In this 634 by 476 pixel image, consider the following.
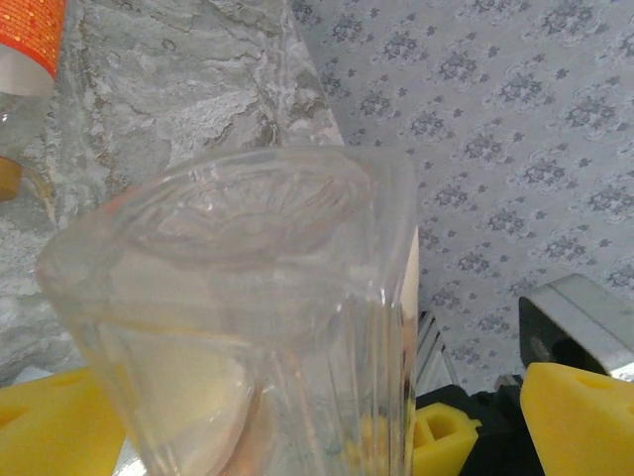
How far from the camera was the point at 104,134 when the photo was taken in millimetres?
289

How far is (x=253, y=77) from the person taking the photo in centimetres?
43.3

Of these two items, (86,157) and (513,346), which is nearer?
(86,157)

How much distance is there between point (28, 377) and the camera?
199 millimetres

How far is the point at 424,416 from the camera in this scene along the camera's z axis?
15.9 cm

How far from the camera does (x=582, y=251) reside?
537 mm

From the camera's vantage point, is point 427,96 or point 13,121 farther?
point 427,96

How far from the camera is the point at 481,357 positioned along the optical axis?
682 millimetres

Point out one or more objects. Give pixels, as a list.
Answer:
- clear bottle [248, 297]

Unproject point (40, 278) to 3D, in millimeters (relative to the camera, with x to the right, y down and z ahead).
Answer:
(-176, 25, 241)

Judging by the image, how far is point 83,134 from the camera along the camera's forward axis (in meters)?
0.276

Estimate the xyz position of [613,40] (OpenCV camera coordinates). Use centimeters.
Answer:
(33.0, -22.4, 43.5)

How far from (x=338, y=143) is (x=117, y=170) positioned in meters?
0.326

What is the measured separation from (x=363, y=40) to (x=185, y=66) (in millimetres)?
310

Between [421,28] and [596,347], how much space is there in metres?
0.524

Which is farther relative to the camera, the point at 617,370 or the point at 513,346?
the point at 513,346

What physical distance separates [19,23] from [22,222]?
11.2 cm

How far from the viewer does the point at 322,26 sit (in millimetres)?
591
